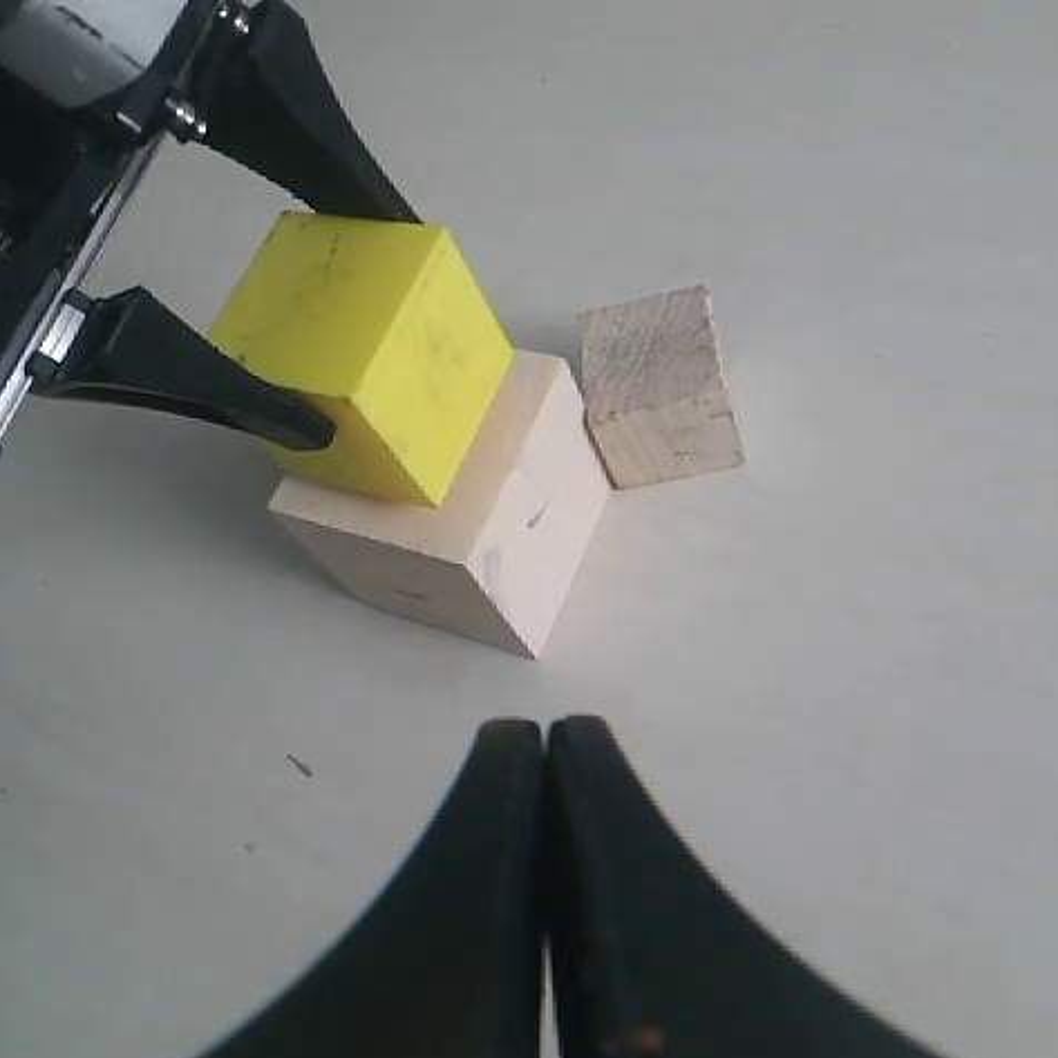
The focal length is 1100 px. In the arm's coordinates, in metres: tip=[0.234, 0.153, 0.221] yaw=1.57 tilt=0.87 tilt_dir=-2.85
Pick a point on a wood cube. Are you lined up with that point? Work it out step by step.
Wood cube: at (482, 564)
Where the gripper would land if lowered straight down: (780, 964)
Gap right in the picture ~ -0.075 m
Gap up in the picture ~ 0.111 m
Picture right, in the arm's axes = (cos(yaw), sin(yaw)) = (cos(1.57), sin(1.57)) = (0.001, 1.000)
Picture up, in the arm's axes = (-sin(yaw), cos(yaw)) = (-1.000, 0.001)
Move = gap right * picture right + gap up * picture up = -0.075 * (0.001, 1.000) + 0.111 * (-1.000, 0.001) = (-0.111, -0.075) m
Goal = tip + move = (0.234, 0.153) + (-0.111, -0.075) = (0.123, 0.078) m
Distance to move = sqrt((-0.111)**2 + (-0.075)**2) = 0.134 m
Lined up (within 0.02 m)? 0.134 >= 0.02, so no
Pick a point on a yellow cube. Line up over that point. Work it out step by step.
Yellow cube: at (363, 314)
Where the gripper would land if lowered straight down: (780, 964)
Gap right in the picture ~ -0.083 m
Gap up in the picture ~ 0.154 m
Picture right, in the arm's axes = (cos(yaw), sin(yaw)) = (cos(1.57), sin(1.57)) = (0.001, 1.000)
Picture up, in the arm's axes = (-sin(yaw), cos(yaw)) = (-1.000, 0.001)
Move = gap right * picture right + gap up * picture up = -0.083 * (0.001, 1.000) + 0.154 * (-1.000, 0.001) = (-0.154, -0.083) m
Goal = tip + move = (0.234, 0.153) + (-0.154, -0.083) = (0.080, 0.070) m
Distance to move = sqrt((-0.154)**2 + (-0.083)**2) = 0.175 m
Lined up already (within 0.02 m)? 0.175 >= 0.02, so no
